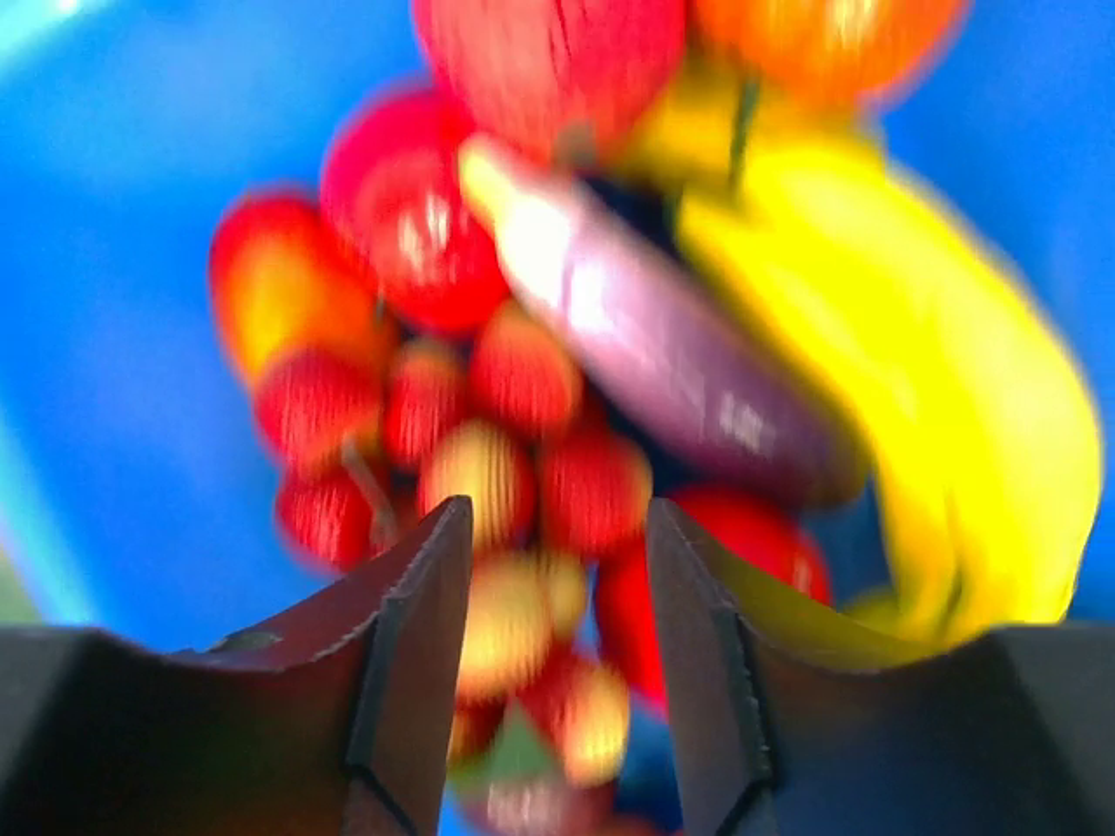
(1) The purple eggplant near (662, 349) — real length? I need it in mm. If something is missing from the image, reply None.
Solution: I make the purple eggplant near (662, 349) about 153 mm.
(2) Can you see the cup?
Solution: No.
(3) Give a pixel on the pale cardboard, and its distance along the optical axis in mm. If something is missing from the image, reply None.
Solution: None
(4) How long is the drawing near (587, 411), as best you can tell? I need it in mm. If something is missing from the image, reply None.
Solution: None
